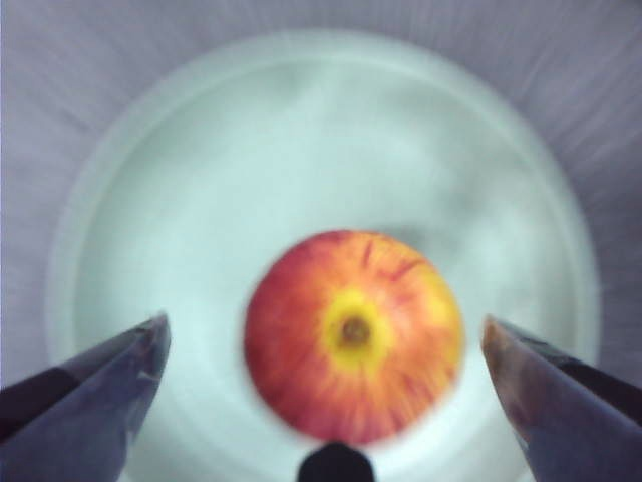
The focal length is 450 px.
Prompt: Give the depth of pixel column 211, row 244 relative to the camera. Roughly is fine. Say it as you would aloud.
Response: Nineteen centimetres.

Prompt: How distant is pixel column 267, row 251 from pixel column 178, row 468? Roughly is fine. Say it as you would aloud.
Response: Ten centimetres.

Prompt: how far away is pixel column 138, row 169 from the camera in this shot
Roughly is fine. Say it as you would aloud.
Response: Twenty centimetres.

